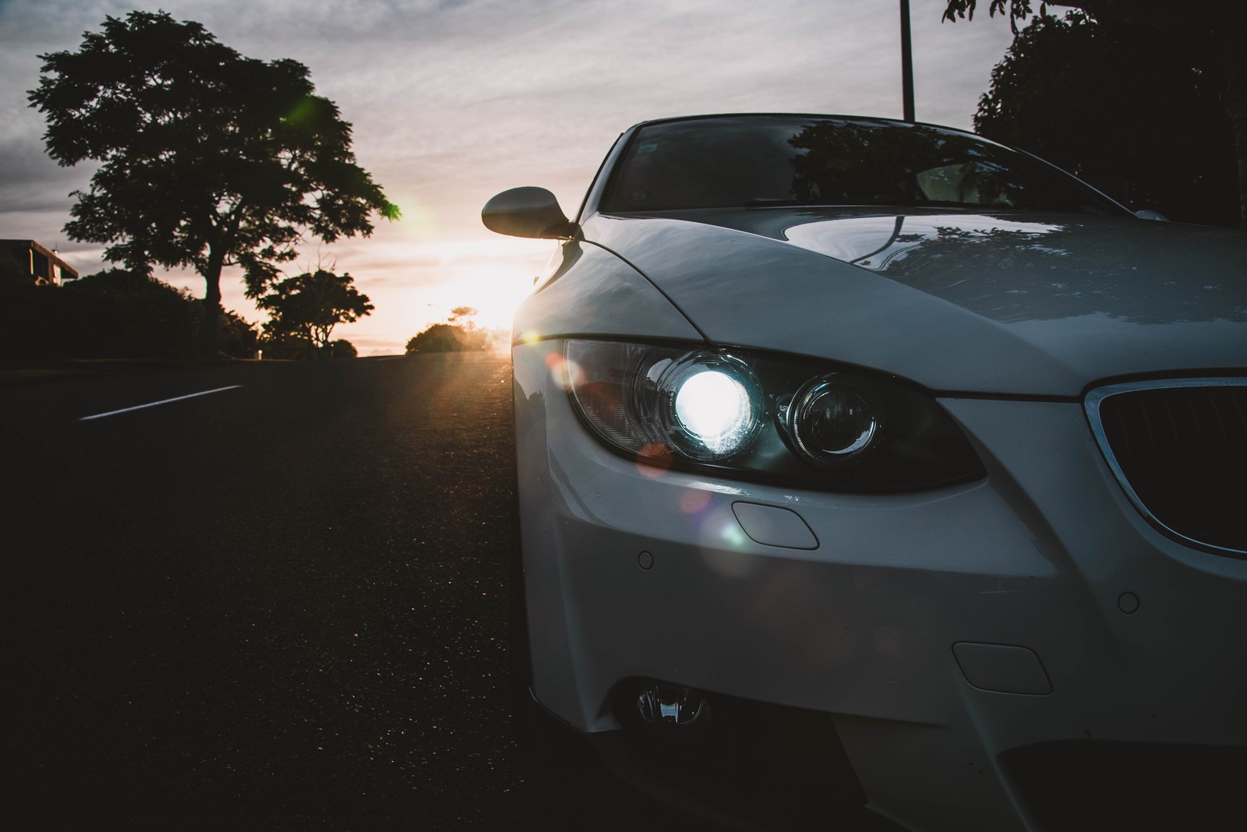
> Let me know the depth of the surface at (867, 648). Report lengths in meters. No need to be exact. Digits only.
1.61
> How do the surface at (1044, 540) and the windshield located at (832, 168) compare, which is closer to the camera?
surface at (1044, 540)
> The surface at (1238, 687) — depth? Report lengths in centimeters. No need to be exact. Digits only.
155
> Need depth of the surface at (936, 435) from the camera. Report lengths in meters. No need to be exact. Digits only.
1.70
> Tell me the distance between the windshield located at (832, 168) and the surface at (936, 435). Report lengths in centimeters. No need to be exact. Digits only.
140
